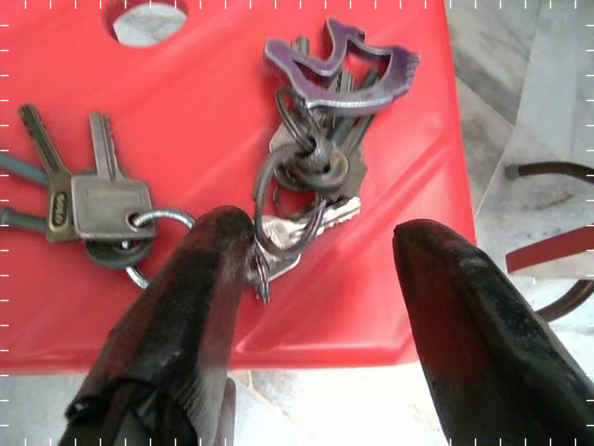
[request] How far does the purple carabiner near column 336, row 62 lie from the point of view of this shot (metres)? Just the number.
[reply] 0.135
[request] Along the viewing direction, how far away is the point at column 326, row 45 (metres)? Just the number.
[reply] 0.145
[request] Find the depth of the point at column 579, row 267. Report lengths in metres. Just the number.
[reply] 0.304
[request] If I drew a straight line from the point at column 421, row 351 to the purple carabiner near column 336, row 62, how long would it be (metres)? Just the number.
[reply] 0.101
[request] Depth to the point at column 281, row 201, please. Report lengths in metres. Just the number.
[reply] 0.126
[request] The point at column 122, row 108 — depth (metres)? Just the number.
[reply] 0.128
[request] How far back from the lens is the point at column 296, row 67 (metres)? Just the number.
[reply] 0.128
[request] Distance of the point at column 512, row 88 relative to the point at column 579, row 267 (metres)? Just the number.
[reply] 0.548
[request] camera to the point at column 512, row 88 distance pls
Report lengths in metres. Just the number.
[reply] 0.723
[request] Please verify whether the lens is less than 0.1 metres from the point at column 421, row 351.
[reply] Yes.
